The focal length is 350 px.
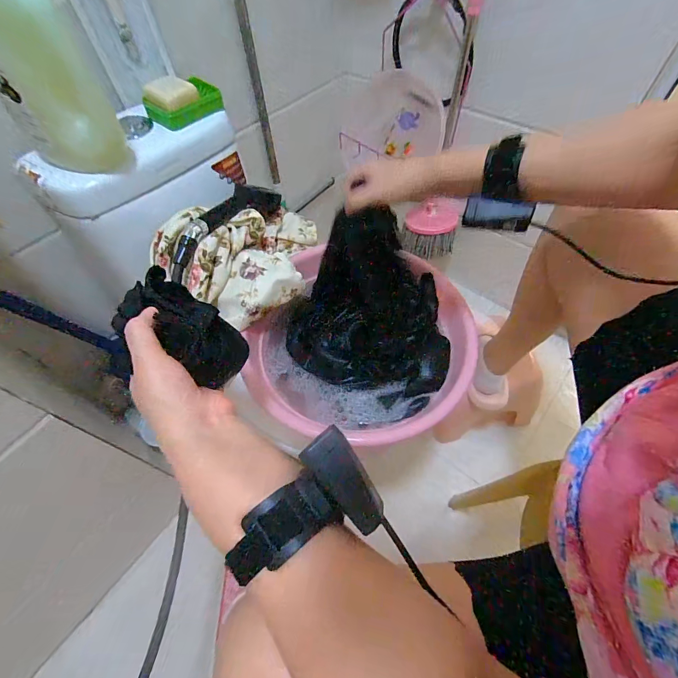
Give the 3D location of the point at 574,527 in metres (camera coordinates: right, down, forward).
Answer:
(0.224, 0.179, 0.332)

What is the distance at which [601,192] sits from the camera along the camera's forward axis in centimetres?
35.9

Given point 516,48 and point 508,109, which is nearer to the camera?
point 516,48

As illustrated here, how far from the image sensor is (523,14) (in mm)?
726

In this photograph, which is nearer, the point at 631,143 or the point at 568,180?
the point at 631,143

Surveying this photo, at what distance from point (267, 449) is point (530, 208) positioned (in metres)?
0.356

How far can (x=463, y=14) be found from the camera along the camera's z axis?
74.6 cm

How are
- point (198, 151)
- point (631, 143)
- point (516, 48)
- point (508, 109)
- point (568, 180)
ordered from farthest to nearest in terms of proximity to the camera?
1. point (508, 109)
2. point (516, 48)
3. point (198, 151)
4. point (568, 180)
5. point (631, 143)

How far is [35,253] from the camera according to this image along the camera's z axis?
0.671 metres

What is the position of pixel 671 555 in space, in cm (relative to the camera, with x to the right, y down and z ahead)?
(19.6, 12.8, 20.6)

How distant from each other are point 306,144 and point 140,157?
0.721 m

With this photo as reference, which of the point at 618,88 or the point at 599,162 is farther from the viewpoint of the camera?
the point at 618,88

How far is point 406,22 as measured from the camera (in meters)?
0.856

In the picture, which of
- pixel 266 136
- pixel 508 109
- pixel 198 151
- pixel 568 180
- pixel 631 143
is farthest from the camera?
pixel 266 136

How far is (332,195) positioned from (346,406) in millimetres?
982

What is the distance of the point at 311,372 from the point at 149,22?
66.3 centimetres

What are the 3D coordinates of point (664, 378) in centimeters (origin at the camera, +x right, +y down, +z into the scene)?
(35.8, 4.3, 38.5)

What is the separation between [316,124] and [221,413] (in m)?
1.132

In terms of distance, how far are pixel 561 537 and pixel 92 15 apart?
95.7cm

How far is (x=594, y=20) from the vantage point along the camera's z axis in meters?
0.713

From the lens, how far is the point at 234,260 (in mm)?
557

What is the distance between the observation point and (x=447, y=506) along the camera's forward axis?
894 mm

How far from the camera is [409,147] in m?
1.024
